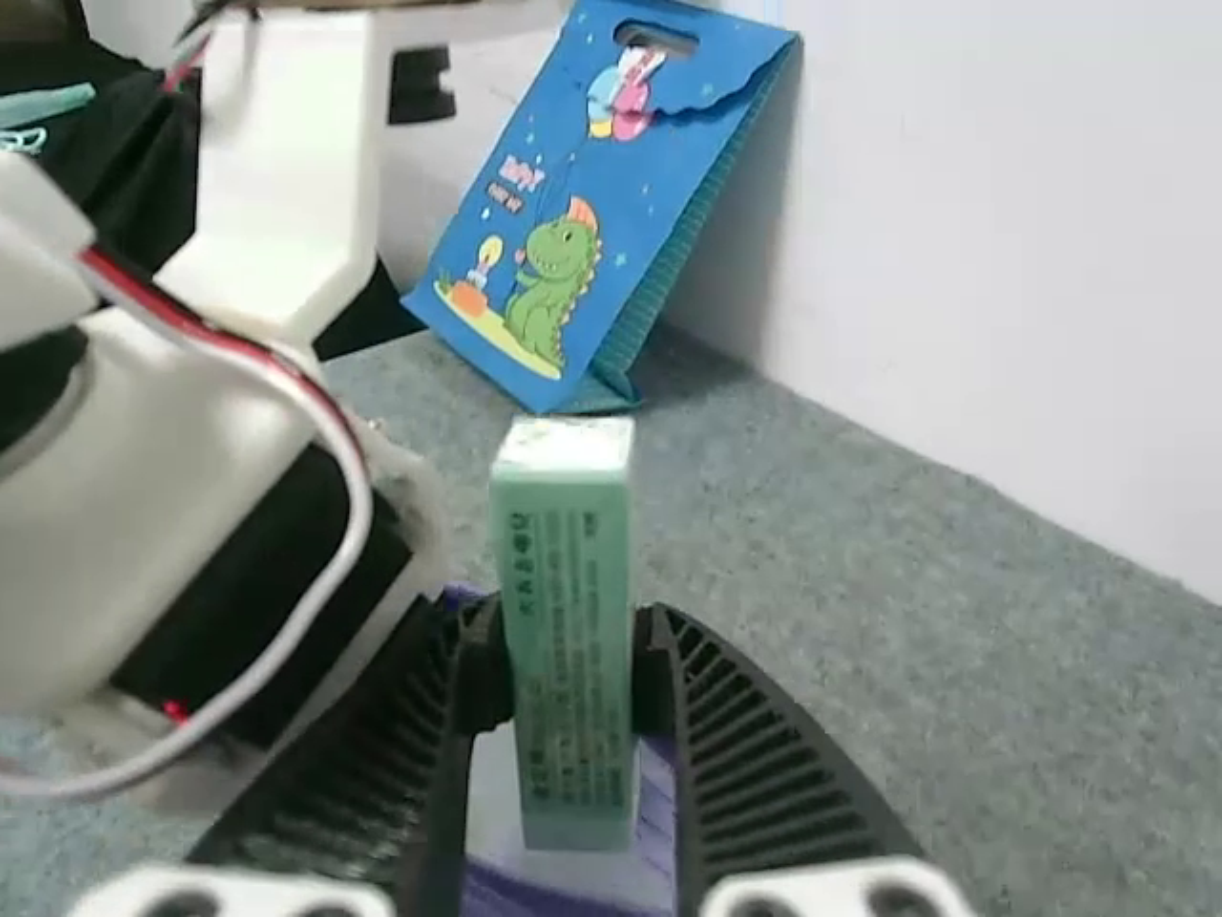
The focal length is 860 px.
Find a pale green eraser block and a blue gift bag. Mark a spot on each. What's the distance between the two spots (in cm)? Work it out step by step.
Pale green eraser block: at (562, 516), depth ~ 10.8 cm
Blue gift bag: at (592, 213), depth ~ 55.5 cm
Offset across the image ~ 16.7 cm
Depth offset = 55.5 - 10.8 = 44.7 cm
Total distance = sqrt(offset across the image**2 + depth offset**2) = sqrt(16.7**2 + 44.7**2) = 47.7 cm
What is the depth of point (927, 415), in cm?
52.0
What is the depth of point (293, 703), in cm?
10.8
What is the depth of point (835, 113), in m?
0.50
